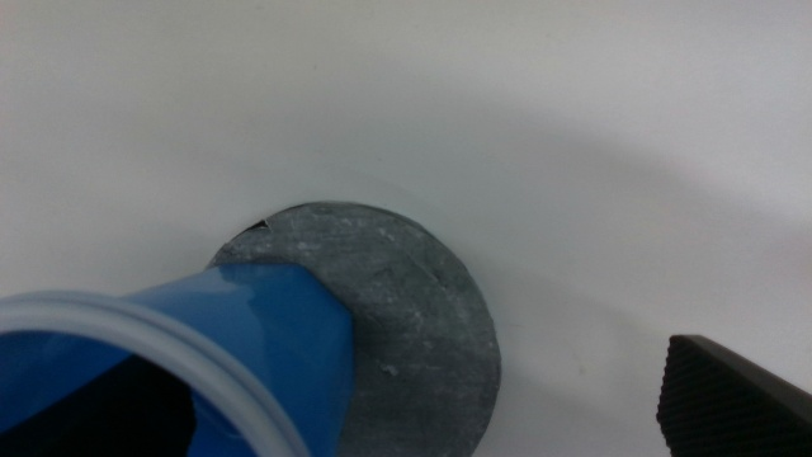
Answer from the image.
Which way is the cup seen at (241, 343), left or right of the gripper jaws?
(A) right
(B) left
=> B
What distance along the pointing axis separates the jaws from the cup seen at (241, 343)?
=> 0.7cm
From the hand camera, give the cup seen at (241, 343)'s vertical offset from the gripper centerline.
=> up: 0.4cm
